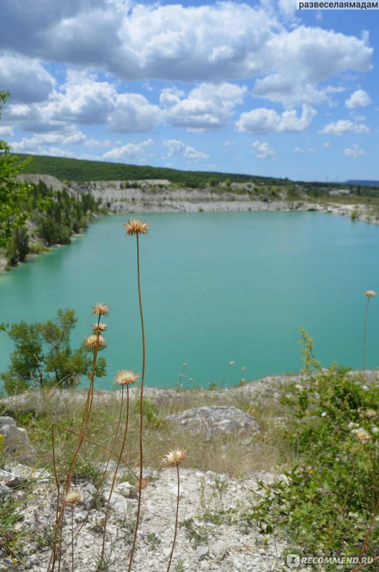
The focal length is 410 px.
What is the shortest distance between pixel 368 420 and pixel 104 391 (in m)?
7.29

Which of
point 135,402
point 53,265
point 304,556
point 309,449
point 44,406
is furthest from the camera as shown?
point 53,265

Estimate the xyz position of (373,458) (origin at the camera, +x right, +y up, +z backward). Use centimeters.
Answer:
(122, -114, -275)

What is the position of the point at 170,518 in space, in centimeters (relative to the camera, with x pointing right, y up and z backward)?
(-13, -164, -293)

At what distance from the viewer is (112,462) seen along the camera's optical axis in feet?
11.7

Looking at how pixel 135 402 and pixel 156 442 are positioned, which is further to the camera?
pixel 135 402

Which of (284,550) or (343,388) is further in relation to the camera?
(343,388)

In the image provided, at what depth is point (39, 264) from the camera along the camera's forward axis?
3870 centimetres

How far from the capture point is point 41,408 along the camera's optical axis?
466 centimetres

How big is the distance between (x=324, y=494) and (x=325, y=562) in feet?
1.57

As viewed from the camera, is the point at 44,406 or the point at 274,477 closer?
the point at 274,477

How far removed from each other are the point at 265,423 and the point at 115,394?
3.01 m

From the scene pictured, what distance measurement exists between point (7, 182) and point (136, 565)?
8.01 m

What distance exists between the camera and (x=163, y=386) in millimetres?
12500

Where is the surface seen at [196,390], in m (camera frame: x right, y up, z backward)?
(0.17, -2.53, -9.99)

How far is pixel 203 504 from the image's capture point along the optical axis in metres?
3.05

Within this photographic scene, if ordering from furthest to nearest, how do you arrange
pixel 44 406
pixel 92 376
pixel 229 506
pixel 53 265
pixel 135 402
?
pixel 53 265, pixel 135 402, pixel 44 406, pixel 229 506, pixel 92 376

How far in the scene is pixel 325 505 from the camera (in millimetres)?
2620

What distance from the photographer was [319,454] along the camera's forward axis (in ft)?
11.5

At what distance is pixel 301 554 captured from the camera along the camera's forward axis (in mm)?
2517

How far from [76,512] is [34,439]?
3.70ft

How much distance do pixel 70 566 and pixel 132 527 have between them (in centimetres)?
51

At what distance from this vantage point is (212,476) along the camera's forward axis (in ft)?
12.0
